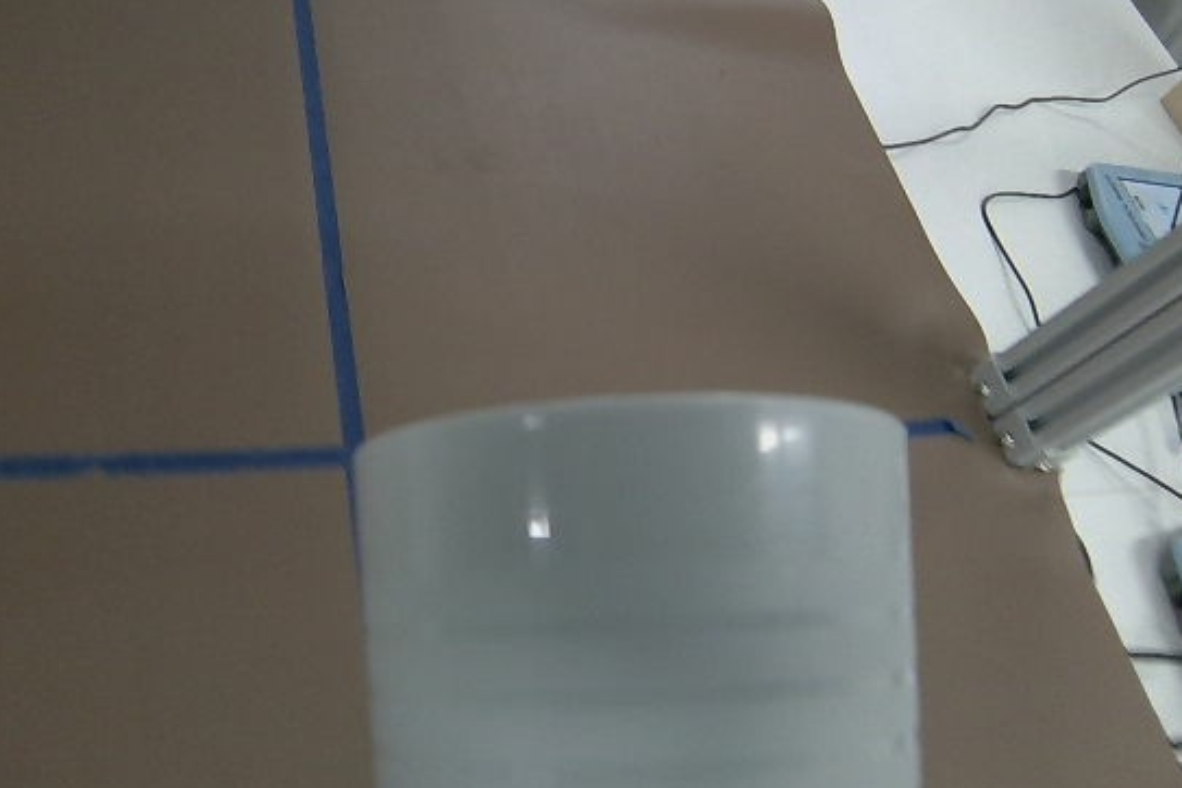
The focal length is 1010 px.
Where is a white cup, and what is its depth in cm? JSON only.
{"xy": [641, 604], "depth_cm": 9.9}
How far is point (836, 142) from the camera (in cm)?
69.1
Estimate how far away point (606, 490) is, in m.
0.10
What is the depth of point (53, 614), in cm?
35.9
